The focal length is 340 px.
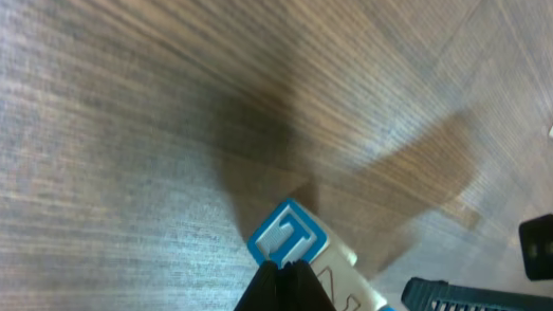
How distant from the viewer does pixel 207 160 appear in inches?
4.86

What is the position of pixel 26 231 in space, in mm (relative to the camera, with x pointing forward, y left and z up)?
(103, 74, -22)

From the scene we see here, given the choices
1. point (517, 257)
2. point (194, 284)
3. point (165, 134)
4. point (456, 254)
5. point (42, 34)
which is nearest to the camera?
point (42, 34)

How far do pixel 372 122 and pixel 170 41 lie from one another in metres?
0.098

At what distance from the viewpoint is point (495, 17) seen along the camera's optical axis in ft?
0.554

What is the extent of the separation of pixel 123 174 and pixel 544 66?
0.851 feet

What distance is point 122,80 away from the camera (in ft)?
0.318

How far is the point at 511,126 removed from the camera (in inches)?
9.37

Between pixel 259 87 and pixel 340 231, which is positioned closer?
pixel 259 87

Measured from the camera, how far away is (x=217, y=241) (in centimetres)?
14.5

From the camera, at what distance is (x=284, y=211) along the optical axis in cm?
14.9

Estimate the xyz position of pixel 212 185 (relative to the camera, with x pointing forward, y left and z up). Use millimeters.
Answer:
(129, 24, -11)

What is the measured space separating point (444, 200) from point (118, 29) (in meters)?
0.227

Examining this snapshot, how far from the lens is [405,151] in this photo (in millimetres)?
185

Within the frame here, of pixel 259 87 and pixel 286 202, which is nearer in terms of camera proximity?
pixel 259 87

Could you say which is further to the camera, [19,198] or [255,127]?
[255,127]

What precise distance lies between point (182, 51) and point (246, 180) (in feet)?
0.184

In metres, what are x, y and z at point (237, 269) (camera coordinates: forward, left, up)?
(0.160, 0.018, -0.053)

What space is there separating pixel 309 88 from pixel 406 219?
0.443 ft

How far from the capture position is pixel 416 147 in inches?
7.40

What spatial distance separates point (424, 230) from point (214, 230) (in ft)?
0.559

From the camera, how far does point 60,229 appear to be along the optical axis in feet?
0.354

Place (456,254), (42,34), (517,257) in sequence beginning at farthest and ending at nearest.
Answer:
(517,257), (456,254), (42,34)
